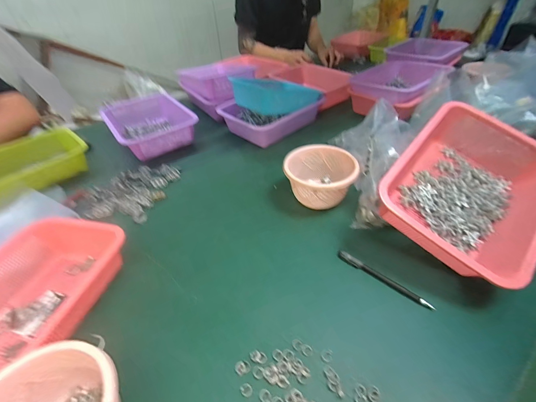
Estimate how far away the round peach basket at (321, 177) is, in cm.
56.3
